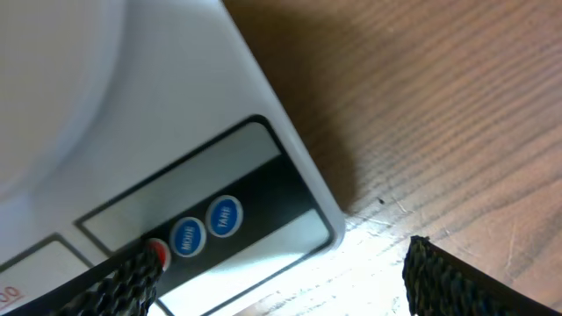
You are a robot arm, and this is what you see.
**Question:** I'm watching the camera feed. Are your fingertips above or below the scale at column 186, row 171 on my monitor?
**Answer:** below

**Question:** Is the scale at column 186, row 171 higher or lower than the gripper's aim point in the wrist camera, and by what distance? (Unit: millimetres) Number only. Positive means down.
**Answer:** -30

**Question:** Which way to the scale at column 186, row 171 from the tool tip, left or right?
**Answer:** left

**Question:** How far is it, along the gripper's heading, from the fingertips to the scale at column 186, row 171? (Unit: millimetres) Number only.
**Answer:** 6

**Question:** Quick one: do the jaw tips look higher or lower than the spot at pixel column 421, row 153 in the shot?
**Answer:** lower

